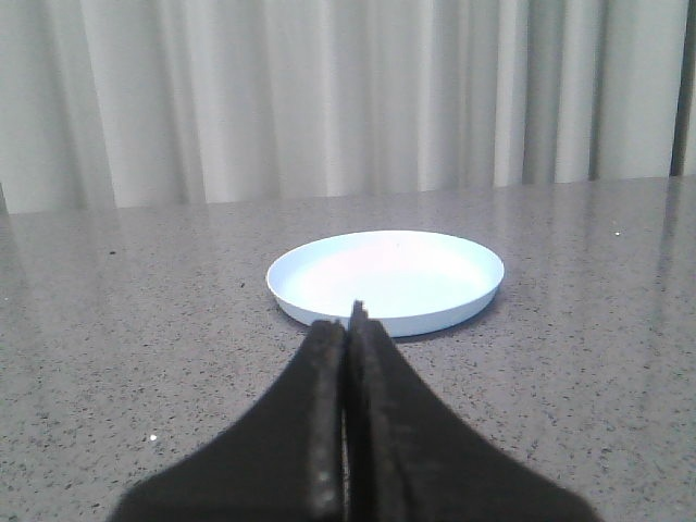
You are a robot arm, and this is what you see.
### Give me the range from the camera to point [185, 84]. In cm, please.
73.3 cm.

### Give me the range from the camera to point [53, 435]. In cm, please.
27.8 cm.

### Give me the range from the camera to point [15, 206]. In cm, please.
76.9 cm.

### Give me the range from the camera to point [237, 347]. In cm, please.
35.4 cm.

### Give me the range from the camera to the plate seen at [386, 278]. In cm, please.
45.0 cm.

### Give me the range from the camera to point [189, 64]. In cm, please.
71.9 cm.

